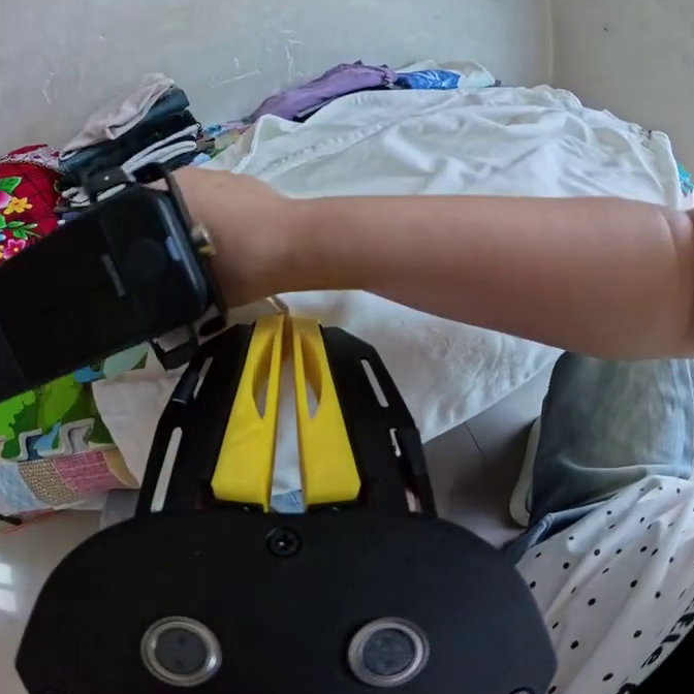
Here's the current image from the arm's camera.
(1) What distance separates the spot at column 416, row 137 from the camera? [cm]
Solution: 36.0 cm
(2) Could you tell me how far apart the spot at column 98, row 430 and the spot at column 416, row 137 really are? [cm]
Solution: 56.0 cm
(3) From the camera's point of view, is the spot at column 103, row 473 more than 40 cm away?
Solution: No
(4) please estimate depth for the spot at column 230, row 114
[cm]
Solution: 87.7 cm
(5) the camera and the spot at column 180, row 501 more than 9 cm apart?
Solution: No
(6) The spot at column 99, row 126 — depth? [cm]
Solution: 40.6 cm
